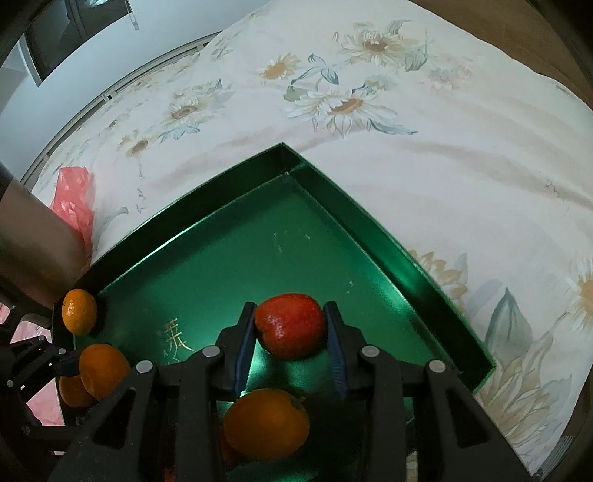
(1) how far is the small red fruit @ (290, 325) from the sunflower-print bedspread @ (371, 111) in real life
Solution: Approximately 9.7 inches
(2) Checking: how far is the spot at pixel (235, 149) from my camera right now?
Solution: Approximately 8.6 inches
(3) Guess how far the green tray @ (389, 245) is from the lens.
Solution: Approximately 4.7 inches
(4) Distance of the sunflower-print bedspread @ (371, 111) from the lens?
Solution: Approximately 8.6 inches
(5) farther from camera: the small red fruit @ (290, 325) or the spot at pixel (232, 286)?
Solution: The spot at pixel (232, 286)
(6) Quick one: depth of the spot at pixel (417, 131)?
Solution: Approximately 7.6 inches
